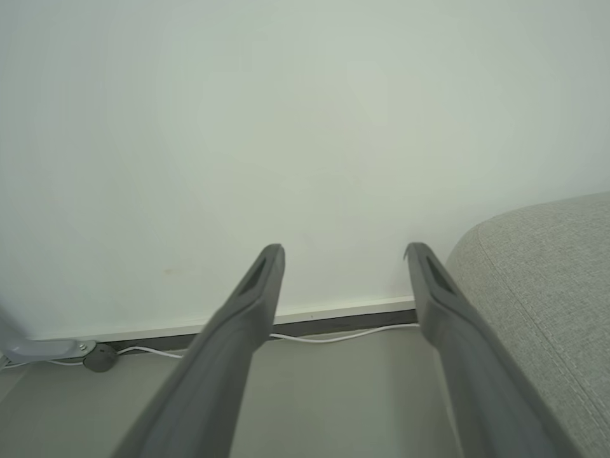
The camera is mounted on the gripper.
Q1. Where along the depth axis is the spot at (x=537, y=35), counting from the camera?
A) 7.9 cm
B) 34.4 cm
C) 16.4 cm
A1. B

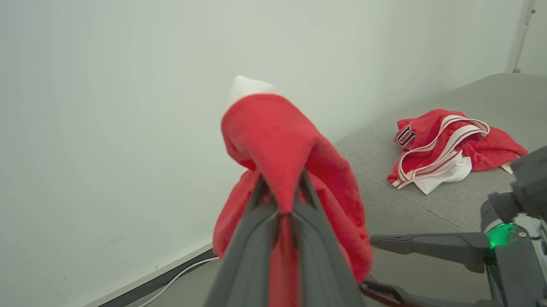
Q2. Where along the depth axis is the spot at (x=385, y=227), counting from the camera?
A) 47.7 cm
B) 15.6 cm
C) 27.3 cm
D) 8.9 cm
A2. A

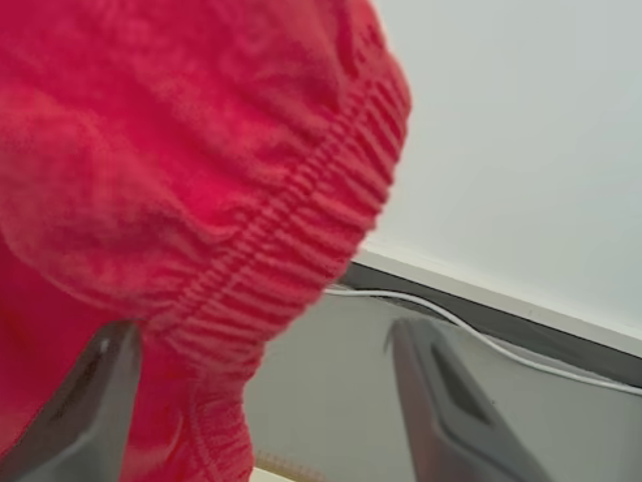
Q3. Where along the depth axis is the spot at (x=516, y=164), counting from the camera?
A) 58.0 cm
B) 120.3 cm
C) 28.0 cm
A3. A

